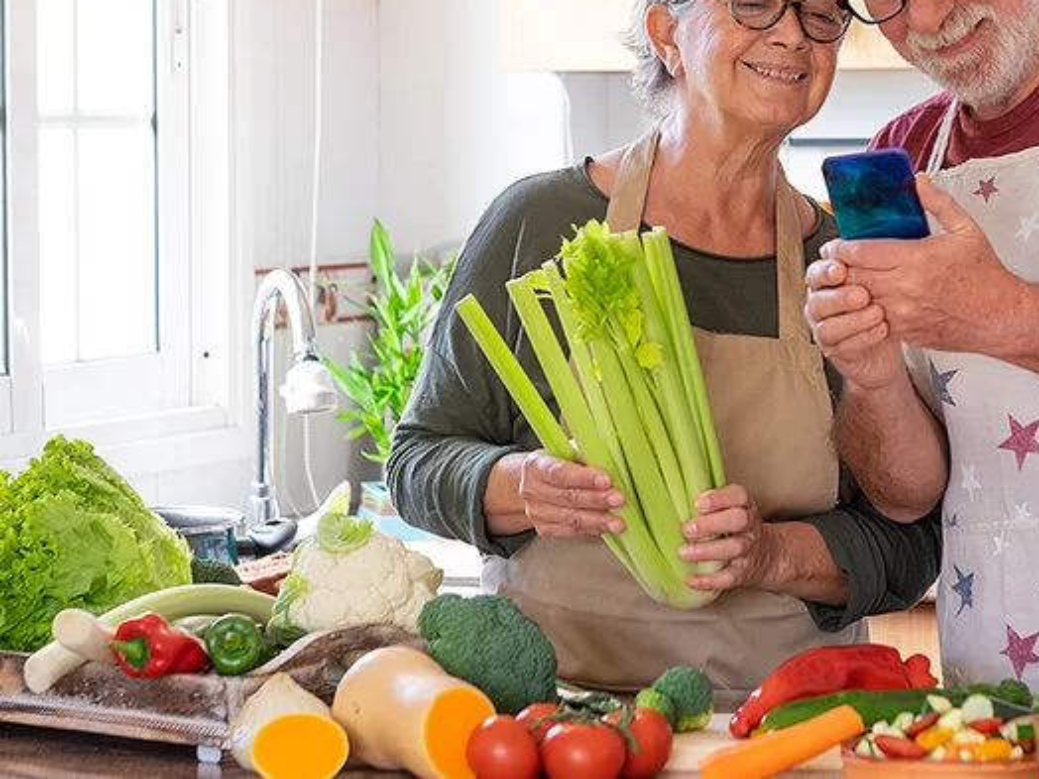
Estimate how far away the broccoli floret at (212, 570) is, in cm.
209.8
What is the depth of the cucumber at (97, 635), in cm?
184.1
